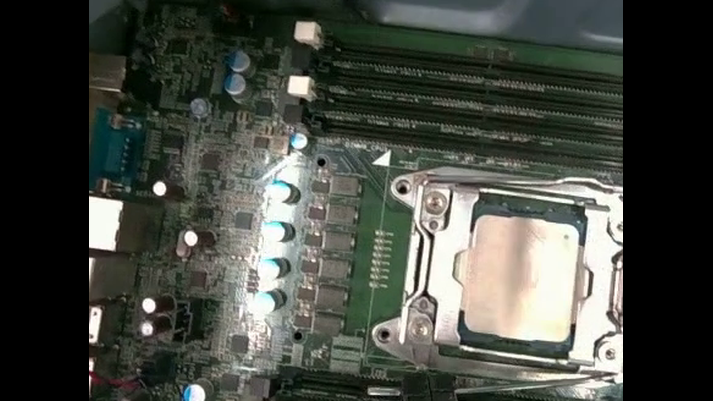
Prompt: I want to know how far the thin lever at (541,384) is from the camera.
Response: 0.172 meters

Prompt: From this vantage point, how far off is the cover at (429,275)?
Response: 0.176 meters

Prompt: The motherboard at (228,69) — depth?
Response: 0.195 meters

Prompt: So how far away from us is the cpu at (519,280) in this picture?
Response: 0.170 meters

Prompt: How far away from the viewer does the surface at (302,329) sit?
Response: 0.183 meters

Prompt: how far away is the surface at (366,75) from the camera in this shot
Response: 0.186 meters

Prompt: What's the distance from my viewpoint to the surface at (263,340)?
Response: 0.184 meters

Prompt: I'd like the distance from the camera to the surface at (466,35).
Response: 0.189 meters

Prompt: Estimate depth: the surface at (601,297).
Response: 0.168 meters

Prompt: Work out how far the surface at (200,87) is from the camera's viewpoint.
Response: 0.195 meters

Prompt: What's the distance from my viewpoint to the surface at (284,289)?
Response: 0.185 meters

